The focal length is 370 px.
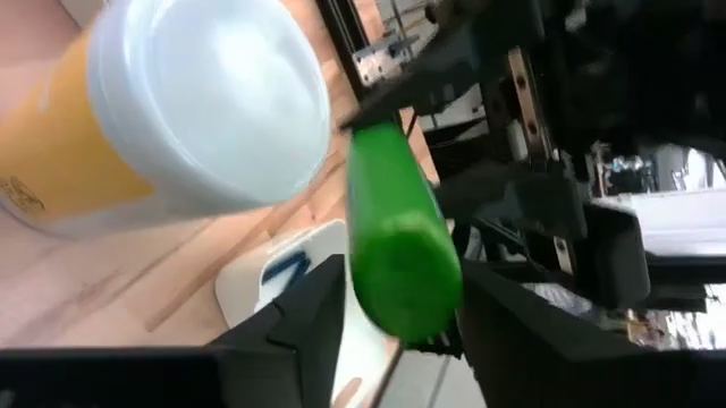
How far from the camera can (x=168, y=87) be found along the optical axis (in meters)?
0.13

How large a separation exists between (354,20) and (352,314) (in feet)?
1.50

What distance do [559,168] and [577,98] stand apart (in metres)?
0.03

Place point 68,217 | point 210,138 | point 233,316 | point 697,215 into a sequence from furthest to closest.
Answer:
point 697,215 → point 233,316 → point 68,217 → point 210,138

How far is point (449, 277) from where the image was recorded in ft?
0.28

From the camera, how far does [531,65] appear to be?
150mm

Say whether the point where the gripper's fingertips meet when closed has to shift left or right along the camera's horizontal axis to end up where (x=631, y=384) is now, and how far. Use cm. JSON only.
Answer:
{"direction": "right", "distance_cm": 2.1}

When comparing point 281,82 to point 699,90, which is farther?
point 281,82

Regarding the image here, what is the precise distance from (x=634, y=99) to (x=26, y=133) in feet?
0.89

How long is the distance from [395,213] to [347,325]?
0.46 m

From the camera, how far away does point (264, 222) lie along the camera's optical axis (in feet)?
1.38

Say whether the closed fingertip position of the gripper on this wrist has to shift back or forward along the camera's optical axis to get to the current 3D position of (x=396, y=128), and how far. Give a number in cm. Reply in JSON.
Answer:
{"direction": "forward", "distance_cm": 3.0}

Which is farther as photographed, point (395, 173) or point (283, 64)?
point (283, 64)

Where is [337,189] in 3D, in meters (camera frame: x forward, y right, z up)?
(0.531, -0.041, 0.026)

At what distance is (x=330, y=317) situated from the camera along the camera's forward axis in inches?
3.25

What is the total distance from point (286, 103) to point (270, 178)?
40 millimetres

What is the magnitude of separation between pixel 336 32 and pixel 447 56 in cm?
47.8

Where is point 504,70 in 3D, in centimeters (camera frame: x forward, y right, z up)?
(15.0, 5.7, 5.6)

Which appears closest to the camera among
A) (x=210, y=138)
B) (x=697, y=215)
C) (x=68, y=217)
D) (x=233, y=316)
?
(x=210, y=138)

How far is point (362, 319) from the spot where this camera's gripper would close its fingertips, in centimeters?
46.2

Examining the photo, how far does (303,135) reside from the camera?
7.10 inches

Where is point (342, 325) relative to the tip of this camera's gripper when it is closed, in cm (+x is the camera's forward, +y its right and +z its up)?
(-1.2, -1.6, -1.2)

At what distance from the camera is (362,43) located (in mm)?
596

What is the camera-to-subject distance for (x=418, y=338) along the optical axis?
90 mm

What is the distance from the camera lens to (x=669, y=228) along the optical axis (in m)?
3.19

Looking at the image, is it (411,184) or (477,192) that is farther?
(477,192)

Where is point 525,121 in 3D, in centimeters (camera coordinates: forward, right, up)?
(16.1, 7.0, 3.8)
